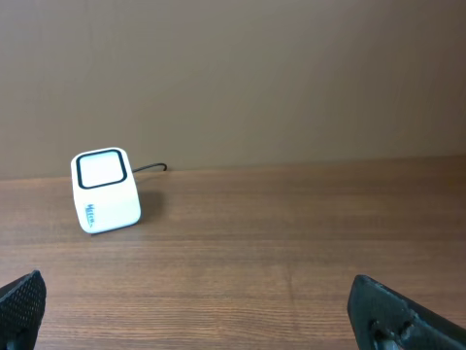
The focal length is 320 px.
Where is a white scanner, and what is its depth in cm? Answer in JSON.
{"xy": [106, 197], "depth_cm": 44.8}
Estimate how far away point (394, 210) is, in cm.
44.7
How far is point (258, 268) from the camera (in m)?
0.368
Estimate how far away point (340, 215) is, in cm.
44.9
